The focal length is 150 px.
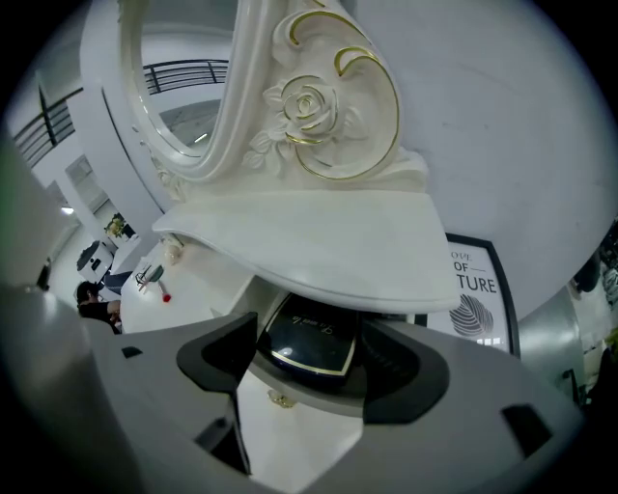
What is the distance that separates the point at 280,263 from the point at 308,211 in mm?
70

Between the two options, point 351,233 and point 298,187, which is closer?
point 351,233

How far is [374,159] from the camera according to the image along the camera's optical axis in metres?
0.129

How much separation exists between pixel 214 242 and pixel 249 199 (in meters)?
0.097

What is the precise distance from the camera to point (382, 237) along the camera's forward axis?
0.358ft

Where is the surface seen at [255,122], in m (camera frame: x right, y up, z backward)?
(-0.068, 0.151, -0.145)

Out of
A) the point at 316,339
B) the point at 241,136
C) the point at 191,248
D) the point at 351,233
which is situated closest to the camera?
the point at 316,339

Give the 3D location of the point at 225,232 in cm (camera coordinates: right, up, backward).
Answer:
(-10.9, 1.4, -17.4)

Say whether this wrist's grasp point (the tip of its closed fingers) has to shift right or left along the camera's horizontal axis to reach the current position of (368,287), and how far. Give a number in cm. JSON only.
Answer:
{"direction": "right", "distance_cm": 4.4}

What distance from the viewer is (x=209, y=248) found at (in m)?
0.317

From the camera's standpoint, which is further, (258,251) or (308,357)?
(258,251)

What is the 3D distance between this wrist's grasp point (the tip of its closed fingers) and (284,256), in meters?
0.046

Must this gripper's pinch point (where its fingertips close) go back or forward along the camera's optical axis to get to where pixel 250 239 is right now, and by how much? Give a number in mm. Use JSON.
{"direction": "forward", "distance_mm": 41}

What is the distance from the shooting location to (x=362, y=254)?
103 mm

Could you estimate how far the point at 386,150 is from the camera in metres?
0.118

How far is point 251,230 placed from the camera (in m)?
0.160

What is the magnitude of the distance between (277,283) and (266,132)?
17.9 cm

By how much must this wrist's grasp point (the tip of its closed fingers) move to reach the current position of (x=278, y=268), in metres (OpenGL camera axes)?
(-0.018, 0.032, -0.005)

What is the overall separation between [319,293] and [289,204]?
12.1 centimetres

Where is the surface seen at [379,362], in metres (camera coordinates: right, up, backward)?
(0.044, -0.075, -0.070)

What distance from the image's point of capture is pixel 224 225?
18.7cm

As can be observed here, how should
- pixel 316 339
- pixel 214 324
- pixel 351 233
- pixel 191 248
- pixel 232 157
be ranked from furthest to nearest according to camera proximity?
pixel 191 248 → pixel 232 157 → pixel 351 233 → pixel 316 339 → pixel 214 324

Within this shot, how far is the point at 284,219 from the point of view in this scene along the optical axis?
158 millimetres

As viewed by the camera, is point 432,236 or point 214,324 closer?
point 214,324

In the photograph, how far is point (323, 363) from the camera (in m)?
0.081

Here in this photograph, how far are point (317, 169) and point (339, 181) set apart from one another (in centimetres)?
3.1

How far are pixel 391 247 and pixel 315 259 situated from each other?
59 millimetres
